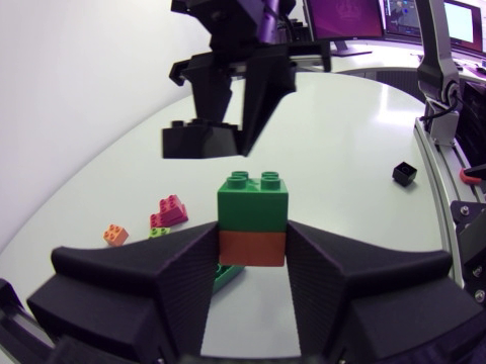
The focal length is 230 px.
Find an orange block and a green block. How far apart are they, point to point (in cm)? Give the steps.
Orange block: at (252, 248), depth: about 10.3 cm
Green block: at (253, 198), depth: about 10.0 cm
Offset across the image: about 2.4 cm
Depth offset = 10.3 - 10.0 = 0.3 cm
Total distance = sqrt(offset across the image^2 + depth offset^2) = sqrt(2.4^2 + 0.3^2) = 2.4 cm
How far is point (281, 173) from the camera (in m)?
0.398
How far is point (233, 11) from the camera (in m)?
0.156
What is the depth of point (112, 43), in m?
0.623
